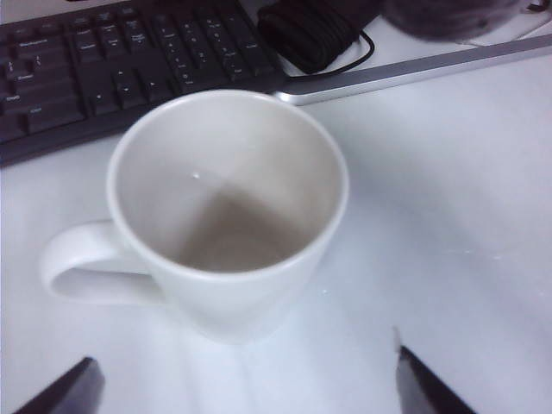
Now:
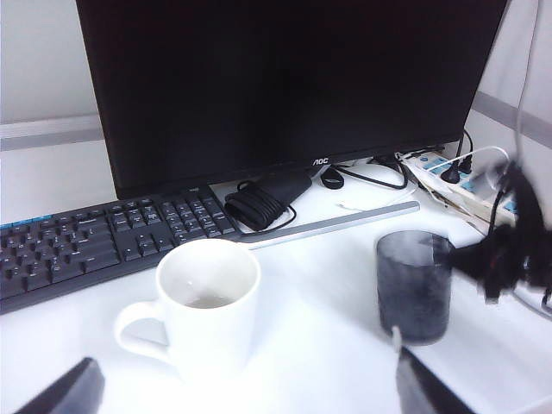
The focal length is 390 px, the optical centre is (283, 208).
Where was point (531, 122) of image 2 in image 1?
out of view
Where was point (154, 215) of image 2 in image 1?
[142, 36]
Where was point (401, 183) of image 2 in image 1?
[539, 1]
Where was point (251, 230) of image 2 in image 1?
[300, 72]
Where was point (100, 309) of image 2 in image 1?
[60, 193]
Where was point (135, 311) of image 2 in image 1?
[74, 246]
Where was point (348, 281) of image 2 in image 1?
[456, 166]
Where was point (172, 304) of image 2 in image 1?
[143, 253]
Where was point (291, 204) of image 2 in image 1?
[365, 30]
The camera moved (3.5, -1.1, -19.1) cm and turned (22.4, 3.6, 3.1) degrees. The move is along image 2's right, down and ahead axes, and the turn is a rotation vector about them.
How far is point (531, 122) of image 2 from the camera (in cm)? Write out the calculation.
Same point in image 1: out of view, so can't triangulate
Depth by eye ≈ 72.6 cm
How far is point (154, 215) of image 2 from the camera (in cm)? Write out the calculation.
Same point in image 1: (142, 36)
Lens distortion: small
Corrected for the turn = (142, 36) rotated by (-22.4, -3.6, -3.1) degrees = (122, 204)
Disparity in x = 122 - 154 = -32 px
Pixels from centre = 122 - 283 = -161 px
Depth = (focal length · move right - pixels from centre · move ahead) / disparity = (390 · 3.5 - (-161) · (-19.1)) / (-32) = (1365 - 3075.1) / (-32) = -1710.1 / (-32) = 53.4 cm
